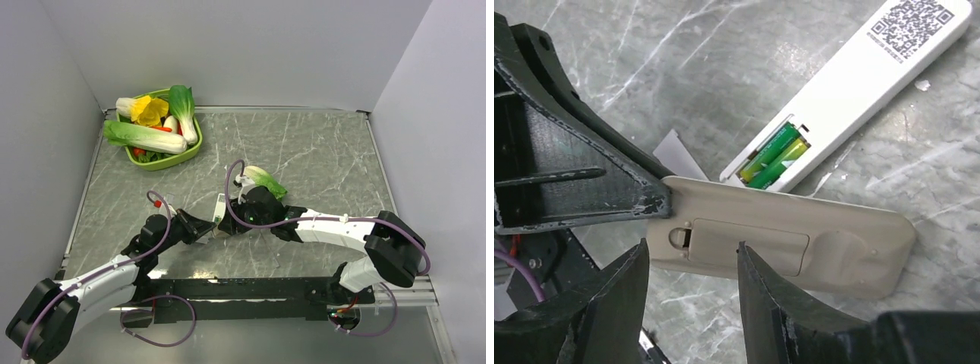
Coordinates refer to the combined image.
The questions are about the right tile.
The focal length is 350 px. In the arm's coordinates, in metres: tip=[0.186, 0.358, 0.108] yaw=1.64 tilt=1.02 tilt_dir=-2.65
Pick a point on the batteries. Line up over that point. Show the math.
Batteries: pixel (773, 157)
Where the gripper would land: (718, 249)
Error right in the image: about 0.005 m
Error up in the image: about 0.051 m
Image right, in the arm's axes = (cos(yaw), sin(yaw)) = (cos(1.64), sin(1.64)) = (-0.069, 0.998)
Image up, in the arm's axes = (-sin(yaw), cos(yaw)) = (-0.998, -0.069)
Move = error right * image right + error up * image up = 0.005 * (-0.069, 0.998) + 0.051 * (-0.998, -0.069) = (-0.051, 0.001) m
Target = tip + move = (0.186, 0.358) + (-0.051, 0.001) = (0.135, 0.359) m
Distance to move = sqrt((-0.051)^2 + 0.001^2) = 0.051 m
Lined up before the move (within 0.02 m)? 0.051 >= 0.02, so no
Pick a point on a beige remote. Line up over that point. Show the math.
Beige remote: pixel (795, 242)
Where the gripper would land: (718, 249)
Error right in the image: about 0.030 m
Error up in the image: about 0.003 m
Image right, in the arm's axes = (cos(yaw), sin(yaw)) = (cos(1.64), sin(1.64)) = (-0.069, 0.998)
Image up, in the arm's axes = (-sin(yaw), cos(yaw)) = (-0.998, -0.069)
Move = error right * image right + error up * image up = 0.030 * (-0.069, 0.998) + 0.003 * (-0.998, -0.069) = (-0.005, 0.030) m
Target = tip + move = (0.186, 0.358) + (-0.005, 0.030) = (0.181, 0.388) m
Distance to move = sqrt((-0.005)^2 + 0.030^2) = 0.030 m
Lined up before the move (within 0.02 m)? 0.030 >= 0.02, so no
